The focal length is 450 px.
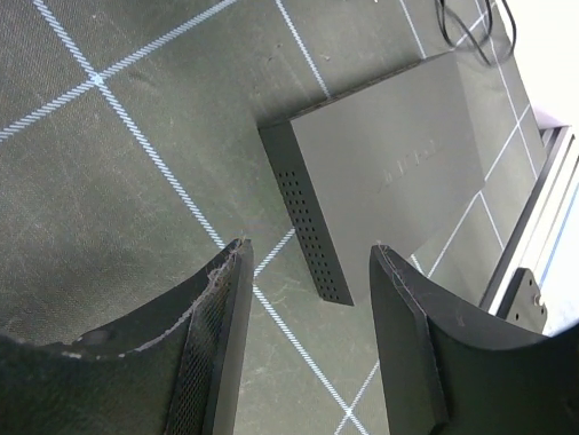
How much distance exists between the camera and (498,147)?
38.2 cm

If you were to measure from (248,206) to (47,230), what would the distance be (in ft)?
0.281

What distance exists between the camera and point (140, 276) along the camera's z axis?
18.5cm

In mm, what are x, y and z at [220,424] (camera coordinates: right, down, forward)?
(-15, 45, 101)

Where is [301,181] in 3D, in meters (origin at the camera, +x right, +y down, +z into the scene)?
(0.006, -0.017, 0.214)

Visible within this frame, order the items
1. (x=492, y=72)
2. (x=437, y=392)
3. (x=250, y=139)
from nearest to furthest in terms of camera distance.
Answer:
(x=437, y=392) → (x=250, y=139) → (x=492, y=72)

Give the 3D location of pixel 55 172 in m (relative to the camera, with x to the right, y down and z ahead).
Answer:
(-0.083, -0.016, 0.165)

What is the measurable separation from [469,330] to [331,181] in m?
0.149

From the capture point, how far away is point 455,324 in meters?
0.077

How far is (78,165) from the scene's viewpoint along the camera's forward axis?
0.556 feet

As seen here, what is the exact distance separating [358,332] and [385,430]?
7.1 centimetres

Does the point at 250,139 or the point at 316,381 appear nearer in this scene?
the point at 250,139

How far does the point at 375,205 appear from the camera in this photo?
238 millimetres

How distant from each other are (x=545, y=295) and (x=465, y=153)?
0.766 feet

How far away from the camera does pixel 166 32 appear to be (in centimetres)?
19.0

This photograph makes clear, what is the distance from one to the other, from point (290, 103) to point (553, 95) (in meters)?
0.392

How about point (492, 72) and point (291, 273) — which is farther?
point (492, 72)

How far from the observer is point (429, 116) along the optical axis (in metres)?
0.271

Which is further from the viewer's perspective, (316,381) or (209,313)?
(316,381)

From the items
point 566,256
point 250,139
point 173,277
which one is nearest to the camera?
point 173,277

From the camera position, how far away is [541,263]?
0.435 m

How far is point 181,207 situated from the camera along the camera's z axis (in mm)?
195
